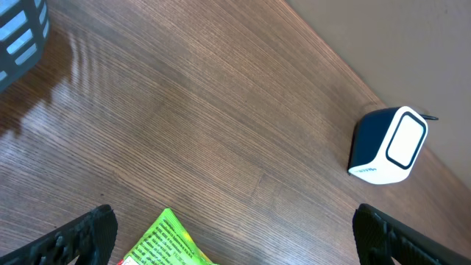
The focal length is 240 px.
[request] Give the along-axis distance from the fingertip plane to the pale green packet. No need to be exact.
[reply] 9 cm
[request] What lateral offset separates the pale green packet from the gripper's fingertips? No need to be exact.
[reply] left: 7 cm
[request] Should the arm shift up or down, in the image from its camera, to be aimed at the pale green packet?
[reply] down
